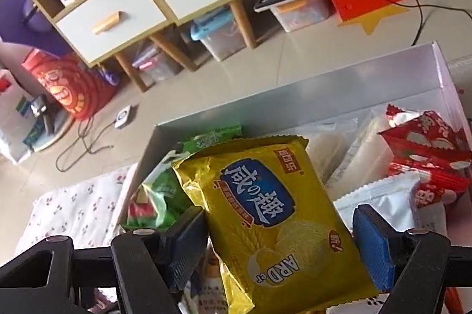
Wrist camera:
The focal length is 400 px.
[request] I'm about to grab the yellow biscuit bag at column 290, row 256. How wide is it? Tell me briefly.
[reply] It measures about 1.7 inches.
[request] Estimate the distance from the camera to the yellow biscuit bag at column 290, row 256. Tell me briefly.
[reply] Roughly 4.8 inches from the viewpoint.
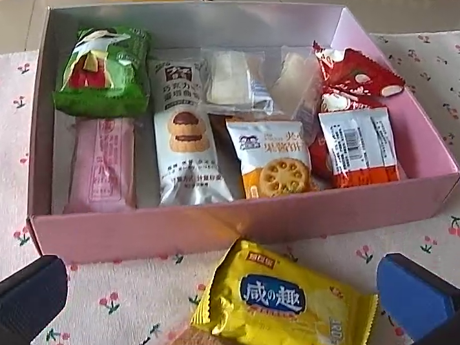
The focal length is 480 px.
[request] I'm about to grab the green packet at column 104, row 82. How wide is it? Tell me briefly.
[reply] It measures about 1.9 inches.
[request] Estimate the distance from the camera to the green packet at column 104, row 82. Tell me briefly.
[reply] Roughly 10.7 inches from the viewpoint.
